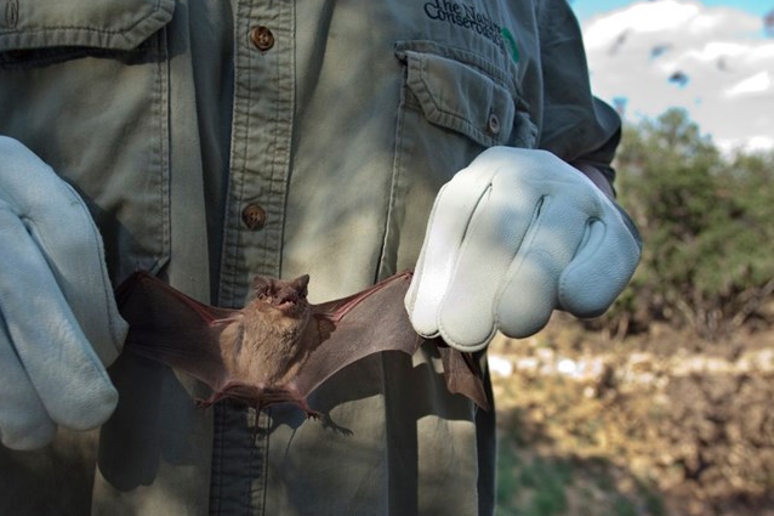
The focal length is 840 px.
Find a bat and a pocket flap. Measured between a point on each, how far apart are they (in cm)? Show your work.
Bat: pixel (277, 338), depth ≈ 47.7 cm
Pocket flap: pixel (44, 12), depth ≈ 42.9 cm
Gap in the image plane ≈ 20.3 cm
Depth gap = 47.7 - 42.9 = 4.8 cm
Distance = √(gap in the image plane² + depth gap²) = √(20.3² + 4.8²) = 20.9 cm
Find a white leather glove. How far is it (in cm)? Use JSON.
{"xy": [517, 249], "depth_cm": 46.3}
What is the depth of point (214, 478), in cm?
47.6
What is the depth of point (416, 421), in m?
0.54
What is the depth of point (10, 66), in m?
0.44
